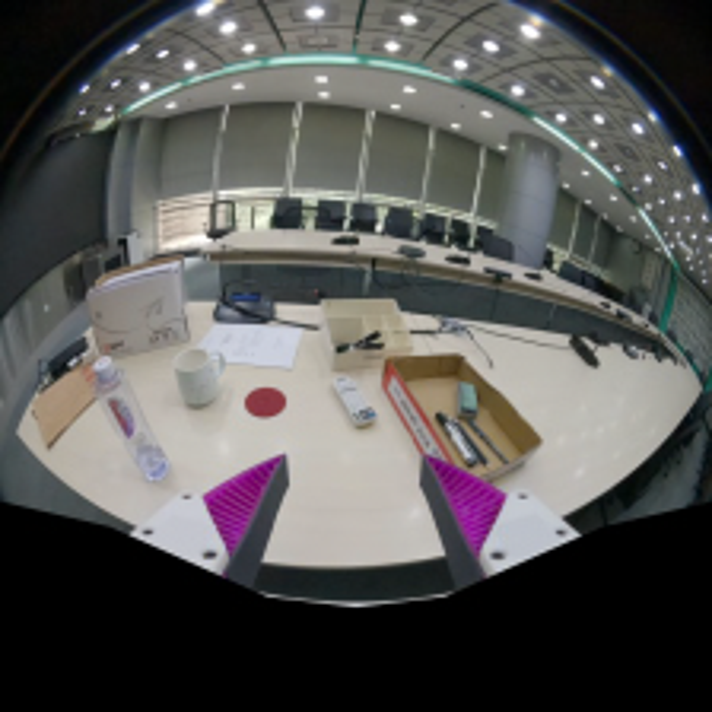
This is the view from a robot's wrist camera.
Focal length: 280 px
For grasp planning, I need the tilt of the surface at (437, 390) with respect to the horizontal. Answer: 1°
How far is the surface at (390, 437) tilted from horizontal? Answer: 0°
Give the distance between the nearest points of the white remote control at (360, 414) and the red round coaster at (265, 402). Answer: 10.7 centimeters
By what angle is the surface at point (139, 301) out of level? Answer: 90°
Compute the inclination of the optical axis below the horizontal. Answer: 33°
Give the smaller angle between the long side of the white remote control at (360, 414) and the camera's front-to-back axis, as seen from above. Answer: 28°
